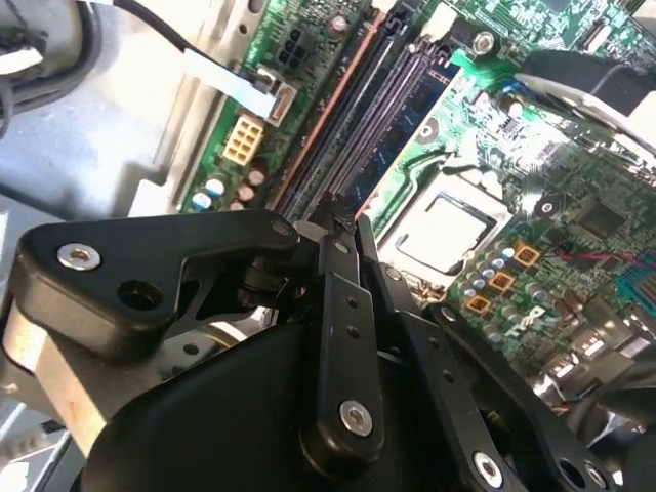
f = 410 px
**Question:** Depth order question: does the spot at column 391, row 181 come after the spot at column 530, row 456 going away from the camera? (yes/no)
**Answer:** Yes.

**Question:** Is the spot at column 174, row 79 located more distant from the camera compared to the spot at column 450, row 329? (yes/no)
**Answer:** Yes.

**Question:** Tell me the distance from the viewpoint to the spot at column 193, row 253. (Unit: m) A rough figure will do.
**Answer:** Somewhere near 0.09 m.

**Question:** Find the distance between the spot at column 28, row 83 and the camera. (Unit: m) A rough figure will do.
**Answer:** Its depth is about 0.17 m.

**Question:** Can you tell how far the spot at column 51, row 213 is from the camera in m? A rough figure will do.
**Answer:** Close to 0.21 m.

**Question:** Checking: how far is the spot at column 530, row 456 from the spot at column 28, row 83 in m? A rough figure will do.
**Answer:** Around 0.22 m.

